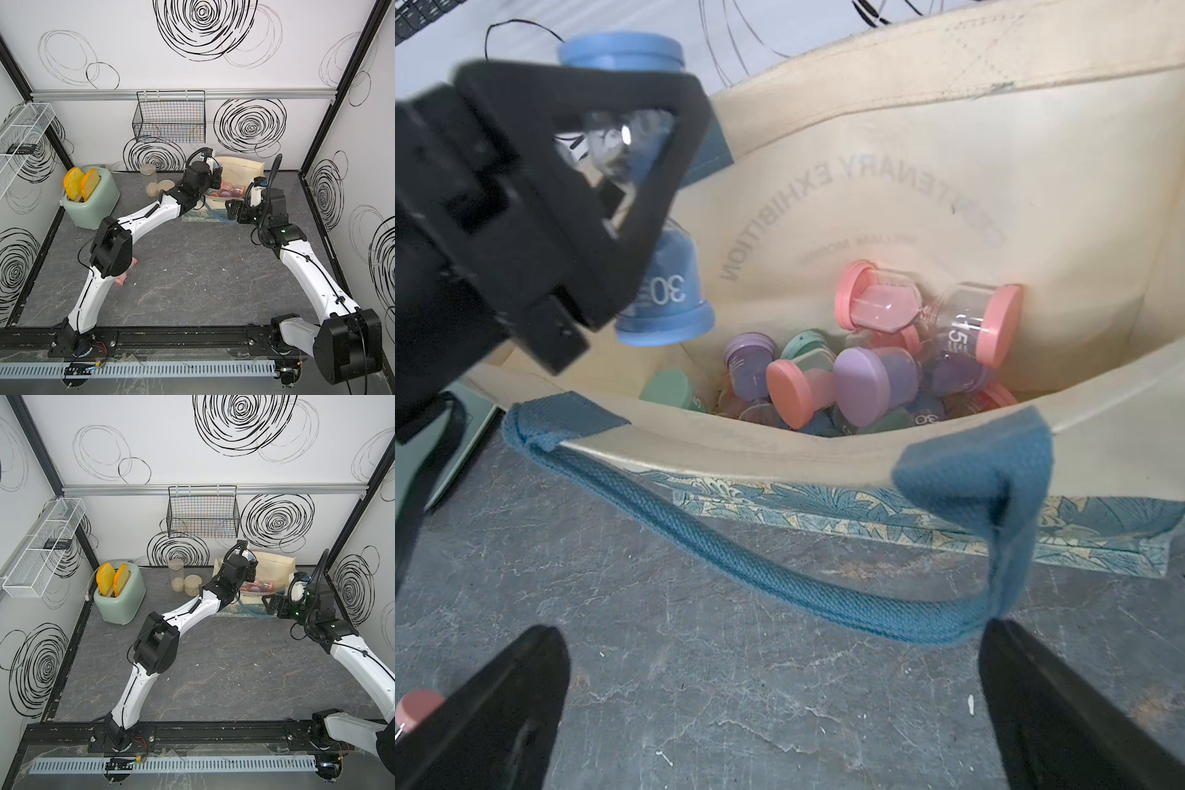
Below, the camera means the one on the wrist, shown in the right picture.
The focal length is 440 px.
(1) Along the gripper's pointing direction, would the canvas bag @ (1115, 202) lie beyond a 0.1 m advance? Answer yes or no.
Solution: yes
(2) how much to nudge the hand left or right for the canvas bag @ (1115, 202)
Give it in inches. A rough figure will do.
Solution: right: 6 in
